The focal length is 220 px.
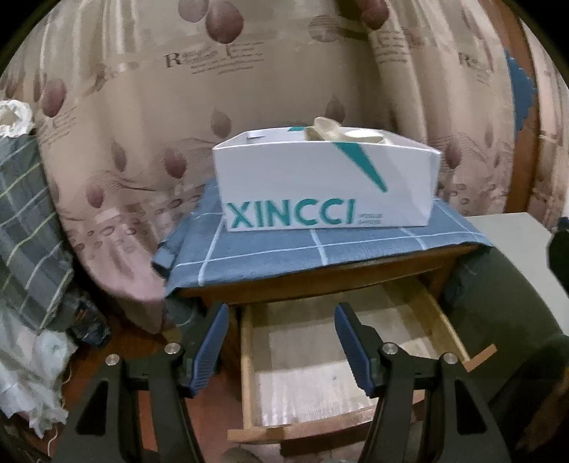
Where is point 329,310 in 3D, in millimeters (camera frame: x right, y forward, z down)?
(102, 433, 133)

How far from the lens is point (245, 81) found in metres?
0.41

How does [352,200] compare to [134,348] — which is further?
[134,348]

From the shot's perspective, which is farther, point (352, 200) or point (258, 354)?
point (258, 354)

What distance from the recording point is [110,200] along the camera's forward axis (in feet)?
1.51

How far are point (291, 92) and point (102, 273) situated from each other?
0.73m

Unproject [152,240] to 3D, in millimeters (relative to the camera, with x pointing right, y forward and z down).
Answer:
(-357, 533, -15)

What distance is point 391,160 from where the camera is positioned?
0.22 meters

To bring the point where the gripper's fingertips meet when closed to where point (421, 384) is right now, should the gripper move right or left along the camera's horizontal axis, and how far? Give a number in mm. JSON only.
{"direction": "right", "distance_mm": 57}

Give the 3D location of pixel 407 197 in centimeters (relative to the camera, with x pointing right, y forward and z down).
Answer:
(16.6, 24.5, -6.3)

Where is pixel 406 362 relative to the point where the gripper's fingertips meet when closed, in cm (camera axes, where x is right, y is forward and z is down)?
(4.8, -6.6, 0.9)

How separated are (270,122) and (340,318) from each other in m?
0.52

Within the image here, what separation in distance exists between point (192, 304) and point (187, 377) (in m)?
0.23

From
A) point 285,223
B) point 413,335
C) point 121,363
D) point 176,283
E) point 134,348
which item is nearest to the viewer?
point 121,363

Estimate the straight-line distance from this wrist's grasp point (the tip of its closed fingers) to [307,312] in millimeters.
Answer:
325

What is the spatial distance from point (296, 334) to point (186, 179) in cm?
47.2

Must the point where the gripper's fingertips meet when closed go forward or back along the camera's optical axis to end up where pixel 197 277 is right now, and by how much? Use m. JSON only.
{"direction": "forward", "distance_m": 0.083}

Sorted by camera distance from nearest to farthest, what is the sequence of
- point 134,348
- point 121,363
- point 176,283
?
point 121,363 → point 176,283 → point 134,348

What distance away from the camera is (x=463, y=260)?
0.30 meters

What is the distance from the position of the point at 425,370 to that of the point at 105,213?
70.3cm

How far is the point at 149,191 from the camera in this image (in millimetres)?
474

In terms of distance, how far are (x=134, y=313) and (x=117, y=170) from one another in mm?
464

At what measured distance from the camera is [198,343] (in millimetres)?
77

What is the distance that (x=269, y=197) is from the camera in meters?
0.26

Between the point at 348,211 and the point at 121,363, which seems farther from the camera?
the point at 348,211

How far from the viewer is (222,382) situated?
54.0 centimetres

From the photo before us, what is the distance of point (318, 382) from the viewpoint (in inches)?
12.31
